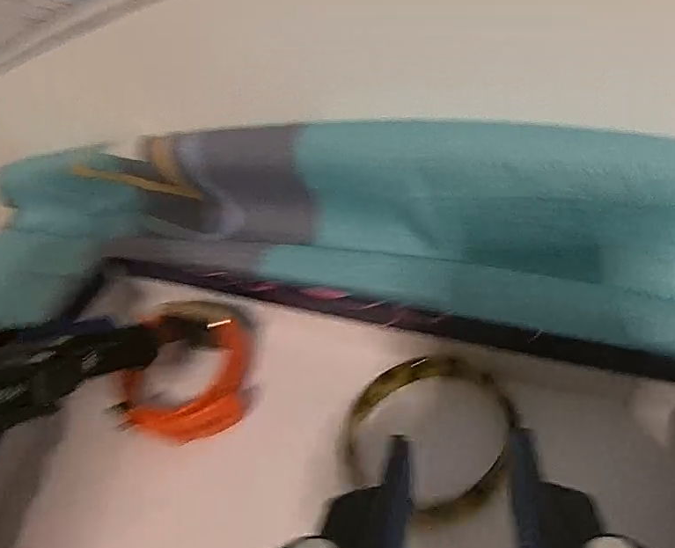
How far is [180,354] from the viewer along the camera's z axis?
25.1 centimetres

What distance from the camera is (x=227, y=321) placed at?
22.5 cm

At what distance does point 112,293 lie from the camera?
29.3 cm

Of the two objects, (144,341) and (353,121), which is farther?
(353,121)

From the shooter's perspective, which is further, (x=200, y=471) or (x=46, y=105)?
(x=46, y=105)

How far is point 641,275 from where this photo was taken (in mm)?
212

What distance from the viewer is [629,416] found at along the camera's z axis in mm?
155

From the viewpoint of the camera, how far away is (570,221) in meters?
0.221

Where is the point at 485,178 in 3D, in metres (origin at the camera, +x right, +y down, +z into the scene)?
(0.065, -0.044, 0.233)

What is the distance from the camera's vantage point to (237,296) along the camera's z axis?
238 millimetres

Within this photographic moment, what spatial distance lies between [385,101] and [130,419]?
0.187 metres

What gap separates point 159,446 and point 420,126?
0.609 ft

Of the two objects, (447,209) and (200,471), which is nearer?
(200,471)

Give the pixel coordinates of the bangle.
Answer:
[436, 368]

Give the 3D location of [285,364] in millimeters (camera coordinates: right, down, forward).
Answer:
(-22, 37, 222)

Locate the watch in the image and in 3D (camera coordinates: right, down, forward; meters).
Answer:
[190,410], at (-0.060, 0.052, 0.204)

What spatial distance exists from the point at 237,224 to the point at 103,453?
17.3 cm

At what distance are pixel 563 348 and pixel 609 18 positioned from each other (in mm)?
130

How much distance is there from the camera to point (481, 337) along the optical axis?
0.572 ft
